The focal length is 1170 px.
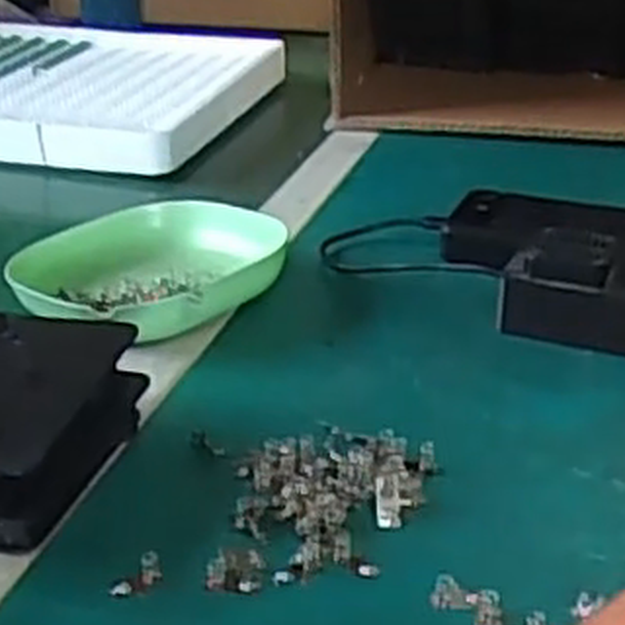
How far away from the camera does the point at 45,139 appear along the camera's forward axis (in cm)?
83.6

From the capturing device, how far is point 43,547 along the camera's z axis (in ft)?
1.472

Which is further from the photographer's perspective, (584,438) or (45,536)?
(584,438)

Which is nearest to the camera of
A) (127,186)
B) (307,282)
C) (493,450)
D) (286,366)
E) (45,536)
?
(45,536)

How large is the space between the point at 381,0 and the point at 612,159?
10.21 inches

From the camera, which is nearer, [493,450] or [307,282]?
[493,450]

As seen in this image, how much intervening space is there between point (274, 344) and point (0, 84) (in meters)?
0.481

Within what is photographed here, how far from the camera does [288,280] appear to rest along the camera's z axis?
25.75 inches

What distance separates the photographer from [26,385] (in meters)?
0.486

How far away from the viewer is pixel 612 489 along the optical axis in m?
0.498

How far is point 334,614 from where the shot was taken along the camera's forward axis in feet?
1.396

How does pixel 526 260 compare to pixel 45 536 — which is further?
pixel 526 260

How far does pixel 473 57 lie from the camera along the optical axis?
3.431ft

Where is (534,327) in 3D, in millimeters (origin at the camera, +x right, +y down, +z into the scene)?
(115, 8, 614)

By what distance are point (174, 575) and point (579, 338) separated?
0.876 ft

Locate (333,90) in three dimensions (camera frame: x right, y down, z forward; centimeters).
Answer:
(1.6, -17.5, 92.5)

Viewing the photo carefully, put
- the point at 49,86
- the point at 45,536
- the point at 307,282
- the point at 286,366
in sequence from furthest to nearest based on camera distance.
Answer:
1. the point at 49,86
2. the point at 307,282
3. the point at 286,366
4. the point at 45,536

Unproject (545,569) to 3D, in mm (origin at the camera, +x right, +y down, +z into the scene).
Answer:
(88, 97, 447)

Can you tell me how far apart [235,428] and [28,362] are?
9.6 cm

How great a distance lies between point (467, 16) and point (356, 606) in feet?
2.238

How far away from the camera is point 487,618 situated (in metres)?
0.423

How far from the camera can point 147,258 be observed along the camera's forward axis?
70.5cm

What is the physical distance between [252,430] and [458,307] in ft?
0.512
